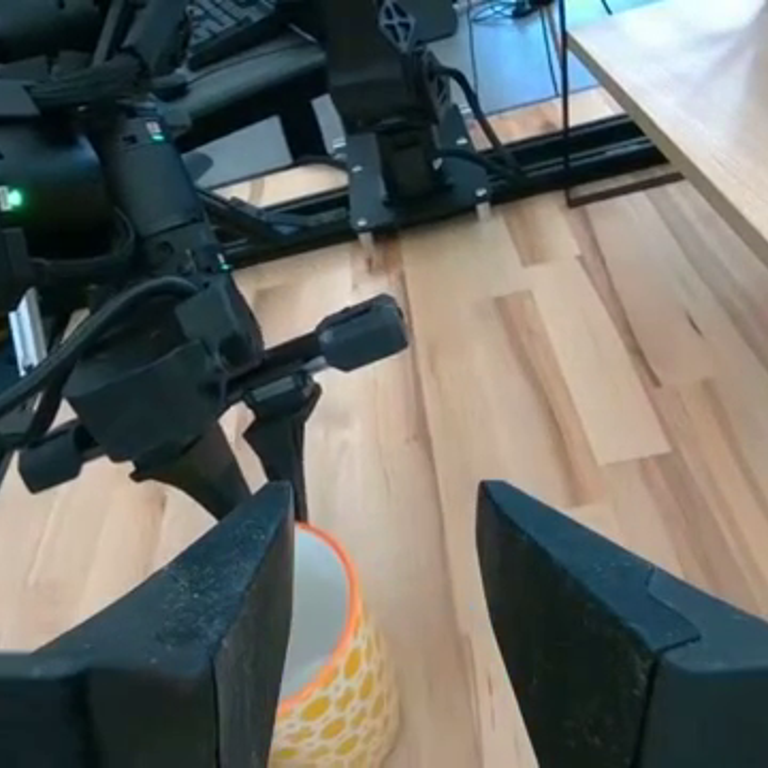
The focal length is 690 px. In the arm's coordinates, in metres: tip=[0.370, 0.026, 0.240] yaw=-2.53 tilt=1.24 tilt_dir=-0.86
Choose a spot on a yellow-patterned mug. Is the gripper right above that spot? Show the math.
Yellow-patterned mug: at (340, 692)
Spot straight below the gripper: below the picture
Gap right in the picture: about -0.050 m
Gap up in the picture: about 0.050 m
Picture right, in the arm's axes = (cos(yaw), sin(yaw)) = (cos(-2.53), sin(-2.53)) = (-0.819, -0.574)
Picture up, in the arm's axes = (-sin(yaw), cos(yaw)) = (0.574, -0.819)
Move = gap right * picture right + gap up * picture up = -0.050 * (-0.819, -0.574) + 0.050 * (0.574, -0.819) = (0.070, -0.012) m
Goal = tip + move = (0.370, 0.026) + (0.070, -0.012) = (0.440, 0.014) m
Length of the move = sqrt(0.070^2 + (-0.012)^2) = 0.071 m
Lined up (within 0.02 m)? 0.071 >= 0.02, so no
